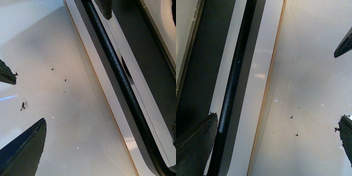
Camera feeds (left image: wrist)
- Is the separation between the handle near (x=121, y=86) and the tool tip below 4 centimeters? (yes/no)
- yes
